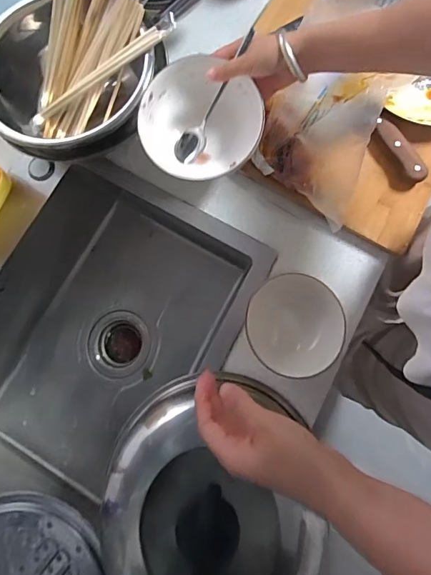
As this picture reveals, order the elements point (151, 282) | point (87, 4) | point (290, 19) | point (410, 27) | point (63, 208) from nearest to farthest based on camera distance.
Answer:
1. point (410, 27)
2. point (87, 4)
3. point (290, 19)
4. point (63, 208)
5. point (151, 282)

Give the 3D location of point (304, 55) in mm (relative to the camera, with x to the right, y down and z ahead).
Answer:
(94, -248, 397)

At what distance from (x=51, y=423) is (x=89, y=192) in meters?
0.390

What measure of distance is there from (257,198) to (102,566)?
0.463 metres

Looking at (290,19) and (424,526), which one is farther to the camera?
(290,19)

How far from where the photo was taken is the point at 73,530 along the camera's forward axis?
605 mm

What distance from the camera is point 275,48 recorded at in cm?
40.9

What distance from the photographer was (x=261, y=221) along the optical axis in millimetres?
585

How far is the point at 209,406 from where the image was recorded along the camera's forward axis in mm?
418

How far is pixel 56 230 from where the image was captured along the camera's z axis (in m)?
0.779

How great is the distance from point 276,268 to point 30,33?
43.0 centimetres

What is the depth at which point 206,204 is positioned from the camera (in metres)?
0.588

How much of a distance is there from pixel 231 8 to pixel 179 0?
0.439ft

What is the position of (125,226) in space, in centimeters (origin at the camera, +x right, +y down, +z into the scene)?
(-16.5, -13.0, 79.5)

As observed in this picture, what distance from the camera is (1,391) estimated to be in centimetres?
80.5

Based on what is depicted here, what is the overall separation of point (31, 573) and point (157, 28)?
0.656 metres

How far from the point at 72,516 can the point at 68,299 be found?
0.341 metres

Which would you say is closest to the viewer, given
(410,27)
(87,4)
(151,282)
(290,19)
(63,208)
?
(410,27)

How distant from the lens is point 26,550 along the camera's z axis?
0.604 m

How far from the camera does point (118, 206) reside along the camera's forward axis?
0.773 meters

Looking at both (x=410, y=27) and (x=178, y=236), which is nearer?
(x=410, y=27)

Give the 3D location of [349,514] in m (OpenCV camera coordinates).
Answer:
(0.093, 0.142, 0.342)

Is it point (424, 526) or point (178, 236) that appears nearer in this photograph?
point (424, 526)
